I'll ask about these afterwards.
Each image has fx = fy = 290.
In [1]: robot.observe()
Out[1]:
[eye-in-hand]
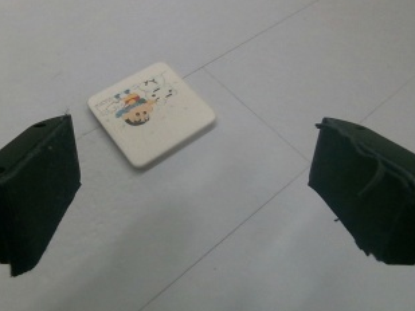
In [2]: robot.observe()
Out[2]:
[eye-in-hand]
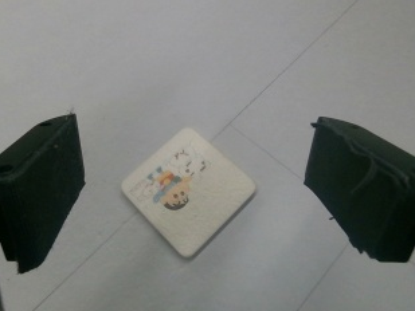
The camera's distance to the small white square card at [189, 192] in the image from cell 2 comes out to 16 centimetres.
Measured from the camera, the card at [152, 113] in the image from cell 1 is 17 centimetres away.
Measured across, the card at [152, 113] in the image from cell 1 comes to 6 centimetres.
